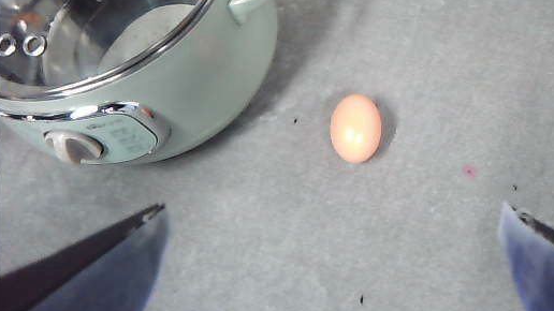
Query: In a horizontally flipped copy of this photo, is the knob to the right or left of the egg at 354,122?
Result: Right
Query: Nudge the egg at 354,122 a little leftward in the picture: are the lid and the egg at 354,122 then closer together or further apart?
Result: Closer together
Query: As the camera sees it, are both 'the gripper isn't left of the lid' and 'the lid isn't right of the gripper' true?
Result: Yes
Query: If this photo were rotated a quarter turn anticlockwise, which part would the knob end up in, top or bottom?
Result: Bottom
